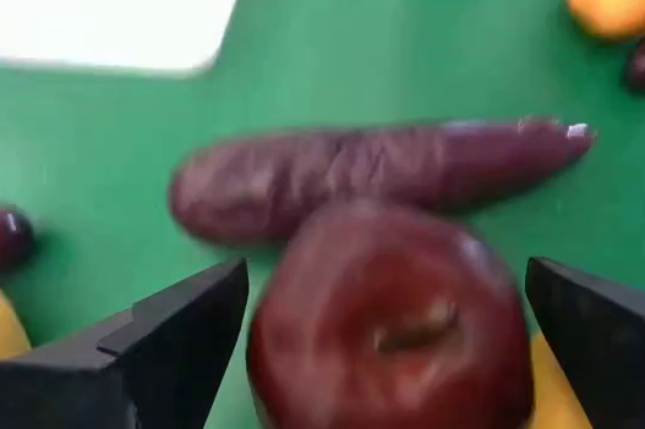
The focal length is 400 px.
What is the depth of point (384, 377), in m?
0.075
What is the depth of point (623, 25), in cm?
17.0
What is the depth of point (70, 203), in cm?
16.9
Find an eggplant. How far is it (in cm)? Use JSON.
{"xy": [373, 174], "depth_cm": 12.9}
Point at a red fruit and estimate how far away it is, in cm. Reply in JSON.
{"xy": [388, 318], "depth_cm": 7.9}
